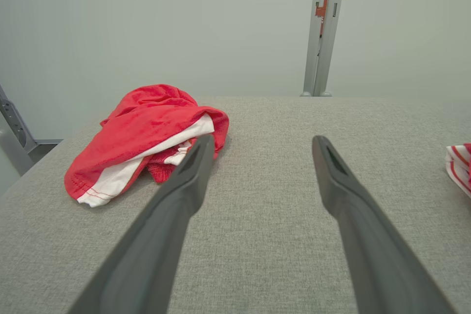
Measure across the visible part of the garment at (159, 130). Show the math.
Actual span ≈ 16.9 cm
Opposite edges: (65, 173), (211, 107)
Span in pixels = √((211 - 65)² + (173 - 107)²) = 160 px
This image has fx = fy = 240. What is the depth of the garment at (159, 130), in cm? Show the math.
Depth = focal length × actual span / span in pixels = 240 × 16.9 / 160 = 25.3 cm
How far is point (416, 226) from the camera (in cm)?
20.9
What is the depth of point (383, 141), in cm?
31.1
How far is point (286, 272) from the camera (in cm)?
18.2
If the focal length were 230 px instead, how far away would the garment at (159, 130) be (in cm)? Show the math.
Depth = focal length × actual span / span in pixels = 230 × 16.9 / 160 = 24.3 cm
